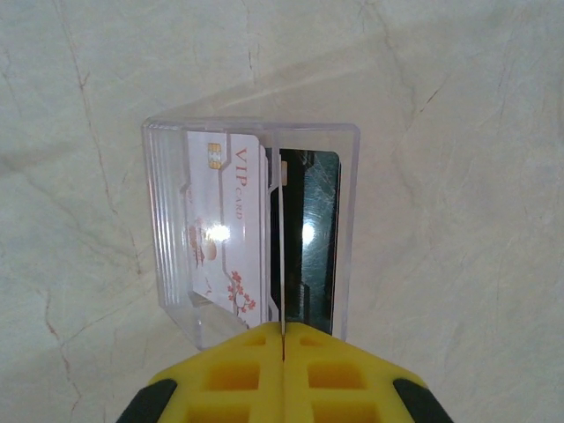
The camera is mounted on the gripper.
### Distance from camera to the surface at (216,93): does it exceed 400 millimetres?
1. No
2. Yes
1.

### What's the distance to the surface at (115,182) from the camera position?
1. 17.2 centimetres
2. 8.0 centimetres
1.

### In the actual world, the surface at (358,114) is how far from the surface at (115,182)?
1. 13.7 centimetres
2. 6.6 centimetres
1.

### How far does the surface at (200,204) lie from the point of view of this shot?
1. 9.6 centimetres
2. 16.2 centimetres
2.

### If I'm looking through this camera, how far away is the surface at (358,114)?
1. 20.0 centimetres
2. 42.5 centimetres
1.

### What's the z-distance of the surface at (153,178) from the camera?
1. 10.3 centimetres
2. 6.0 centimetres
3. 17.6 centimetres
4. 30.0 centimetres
3.

